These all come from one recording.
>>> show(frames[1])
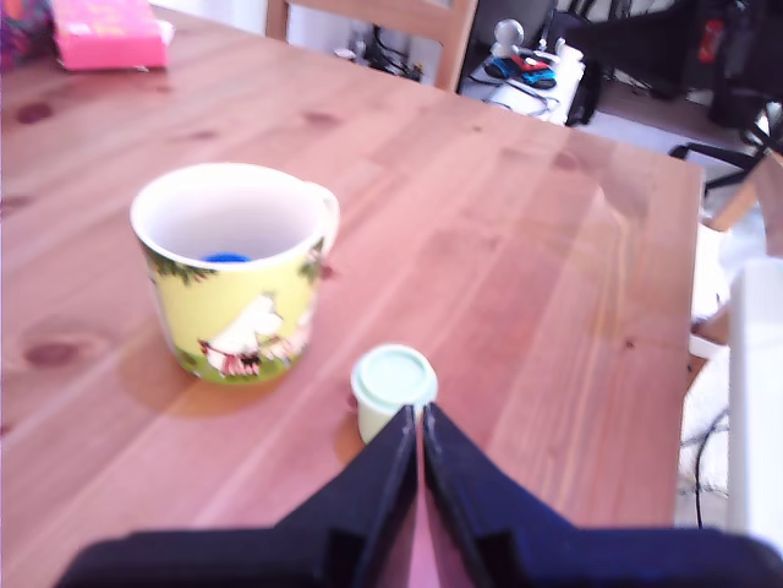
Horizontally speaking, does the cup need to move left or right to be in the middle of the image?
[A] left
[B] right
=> [B] right
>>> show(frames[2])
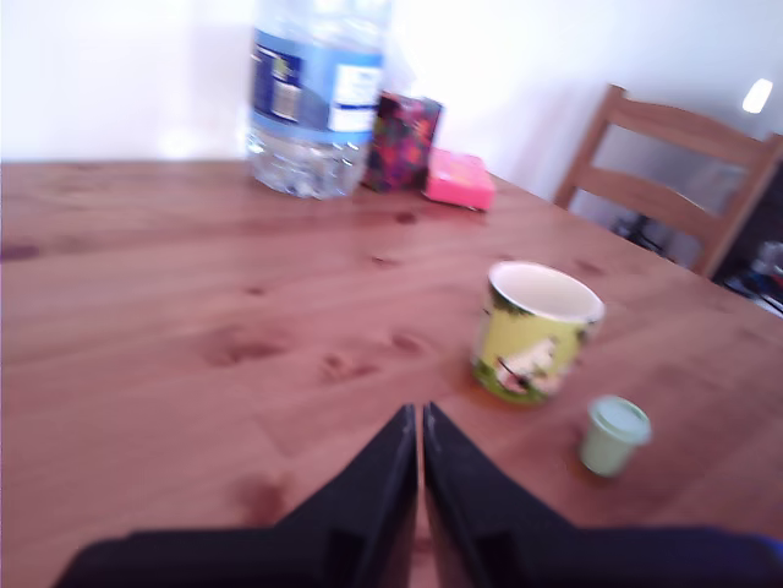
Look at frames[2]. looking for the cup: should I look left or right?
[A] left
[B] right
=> [B] right
